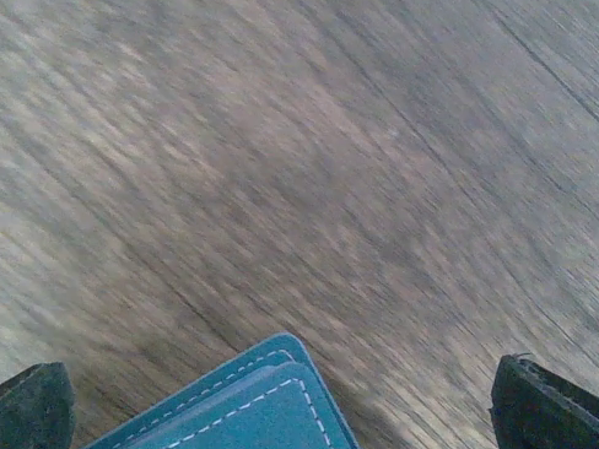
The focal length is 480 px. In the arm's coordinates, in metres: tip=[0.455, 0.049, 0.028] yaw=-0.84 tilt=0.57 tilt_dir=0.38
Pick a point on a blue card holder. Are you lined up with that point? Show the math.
Blue card holder: pixel (257, 433)
Where the gripper would land: (273, 380)
Gap right in the image ≈ -0.004 m
Gap up in the image ≈ -0.012 m
Image right, in the arm's axes = (cos(yaw), sin(yaw)) = (cos(-0.84), sin(-0.84)) = (0.667, -0.745)
Image up, in the arm's axes = (-sin(yaw), cos(yaw)) = (0.745, 0.667)
Move = gap right × image right + gap up × image up = -0.004 × (0.667, -0.745) + (-0.012) × (0.745, 0.667) = (-0.012, -0.005) m
Target = tip + move = (0.455, 0.049) + (-0.012, -0.005) = (0.443, 0.044) m
Distance to move = √((-0.012)² + (-0.005)²) = 0.013 m
Lined up (within 0.02 m)? 0.013 < 0.02, so yes
